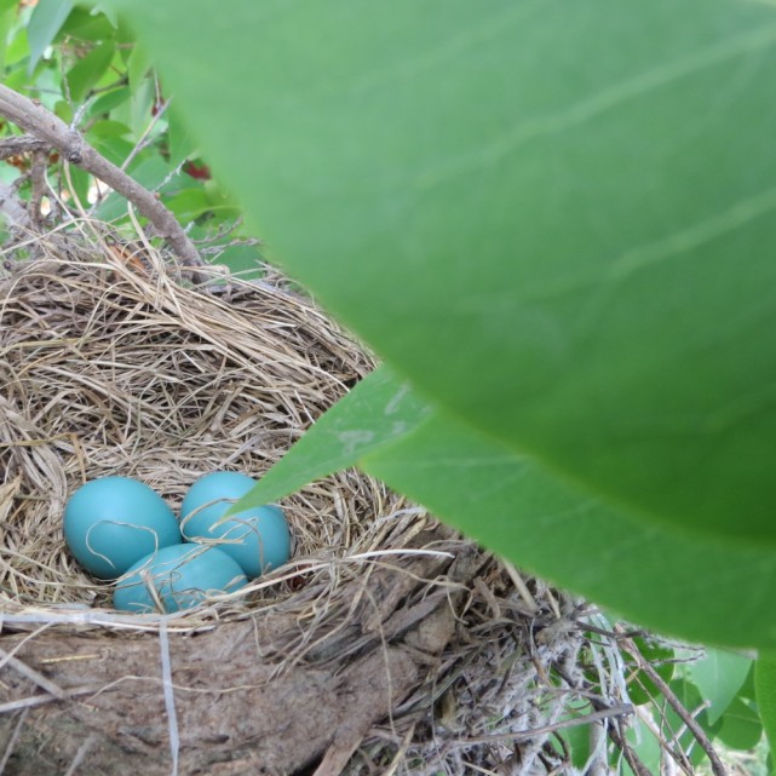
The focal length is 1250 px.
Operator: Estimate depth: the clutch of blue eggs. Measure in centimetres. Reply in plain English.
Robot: Seen from the camera, the clutch of blue eggs lies at a depth of 33.0 cm.
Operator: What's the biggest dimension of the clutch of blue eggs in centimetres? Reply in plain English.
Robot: Measured along its longest side, the clutch of blue eggs is about 5.7 cm.
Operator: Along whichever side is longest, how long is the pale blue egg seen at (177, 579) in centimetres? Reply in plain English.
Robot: In the real world, the longest dimension of the pale blue egg seen at (177, 579) is about 3.1 cm.
